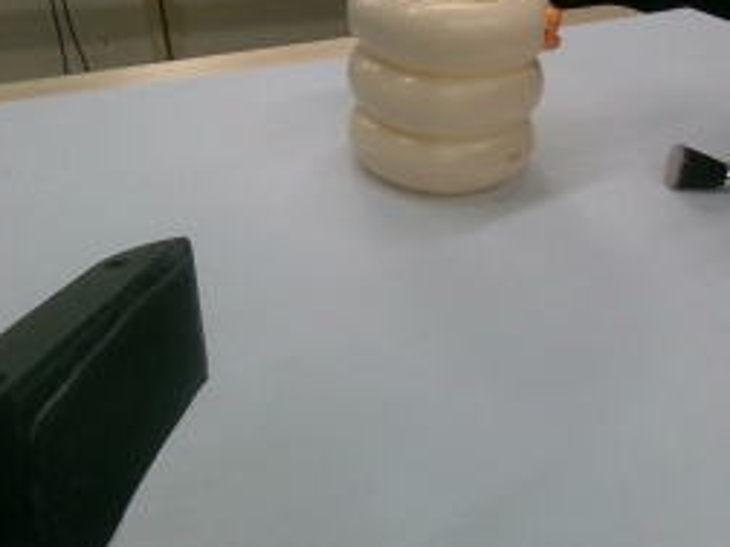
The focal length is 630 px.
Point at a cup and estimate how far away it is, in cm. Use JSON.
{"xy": [441, 65], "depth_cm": 28.4}
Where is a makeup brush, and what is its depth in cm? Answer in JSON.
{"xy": [699, 172], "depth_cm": 34.6}
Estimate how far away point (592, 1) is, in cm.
157.0
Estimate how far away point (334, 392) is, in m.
0.216
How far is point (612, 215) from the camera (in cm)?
32.4
